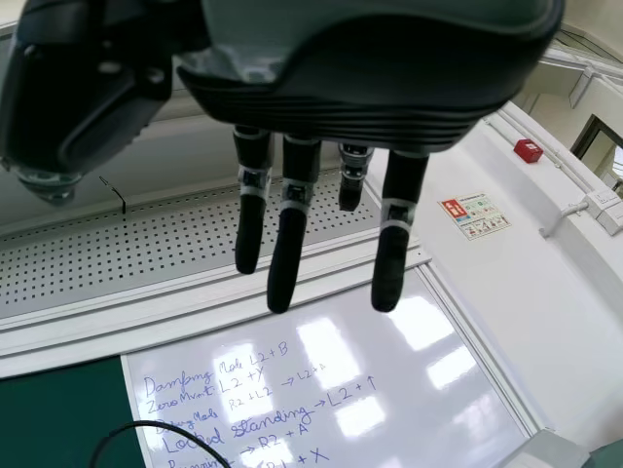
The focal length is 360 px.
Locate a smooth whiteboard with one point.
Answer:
(506,420)

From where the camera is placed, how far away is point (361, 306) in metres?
0.796

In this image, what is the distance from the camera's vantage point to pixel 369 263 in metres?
0.873
